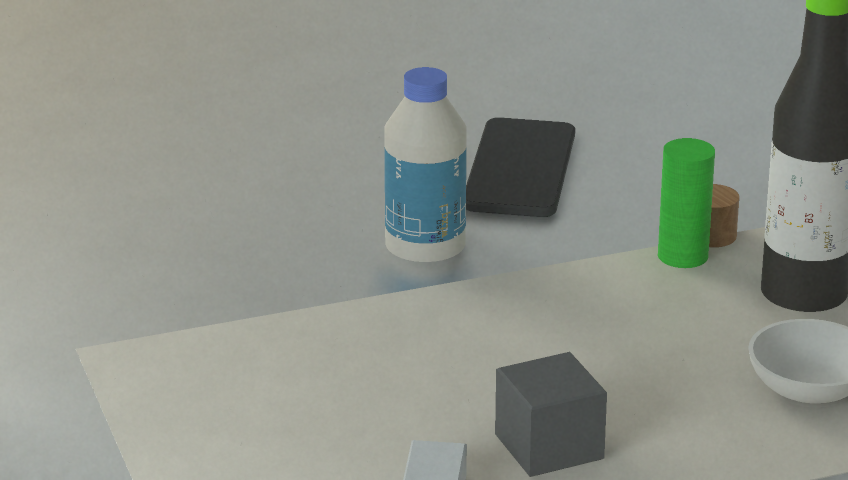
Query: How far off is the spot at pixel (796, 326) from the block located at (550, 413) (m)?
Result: 0.22
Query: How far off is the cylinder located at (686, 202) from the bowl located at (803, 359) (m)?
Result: 0.15
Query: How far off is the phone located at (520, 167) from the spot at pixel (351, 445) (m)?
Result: 0.38
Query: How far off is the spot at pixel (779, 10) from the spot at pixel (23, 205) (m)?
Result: 0.70
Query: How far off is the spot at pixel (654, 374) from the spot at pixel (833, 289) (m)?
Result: 0.15
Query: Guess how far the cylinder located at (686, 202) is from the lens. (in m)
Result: 1.72
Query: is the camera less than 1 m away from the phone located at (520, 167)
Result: No
